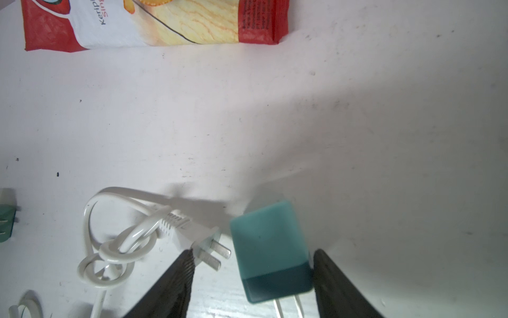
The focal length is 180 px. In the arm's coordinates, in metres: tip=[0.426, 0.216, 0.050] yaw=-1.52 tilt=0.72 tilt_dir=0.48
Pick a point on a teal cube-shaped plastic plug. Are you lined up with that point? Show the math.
Teal cube-shaped plastic plug: at (268, 242)
Where the gripper would land, going straight down: (255, 253)
Offset right in the picture ≈ 0.007 m
Offset up in the picture ≈ 0.006 m
Picture right, in the arm's axes = (cos(yaw), sin(yaw)) = (cos(-1.52), sin(-1.52)) = (0.051, -0.999)
Picture up, in the arm's axes = (-sin(yaw), cos(yaw)) = (0.999, 0.051)
Move = offset right · picture right + offset up · picture up = 0.007 · (0.051, -0.999) + 0.006 · (0.999, 0.051) = (0.006, -0.007) m
Target = tip + move = (0.426, 0.216) + (0.006, -0.007) = (0.432, 0.209) m
Distance to move = √(0.006² + (-0.007)²) = 0.009 m
Lined up (within 0.02 m)? 0.009 < 0.02, so yes
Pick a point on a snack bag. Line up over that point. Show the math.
Snack bag: at (69, 25)
Where the gripper would land, going straight down: (255, 253)
Offset right in the picture ≈ -0.187 m
Offset up in the picture ≈ 0.182 m
Picture right, in the arm's axes = (cos(yaw), sin(yaw)) = (cos(-1.52), sin(-1.52)) = (0.051, -0.999)
Picture up, in the arm's axes = (-sin(yaw), cos(yaw)) = (0.999, 0.051)
Move = offset right · picture right + offset up · picture up = -0.187 · (0.051, -0.999) + 0.182 · (0.999, 0.051) = (0.172, 0.196) m
Target = tip + move = (0.426, 0.216) + (0.172, 0.196) = (0.598, 0.412) m
Distance to move = √(0.172² + 0.196²) = 0.261 m
Lined up to begin with (within 0.02 m)? 0.261 ≥ 0.02, so no
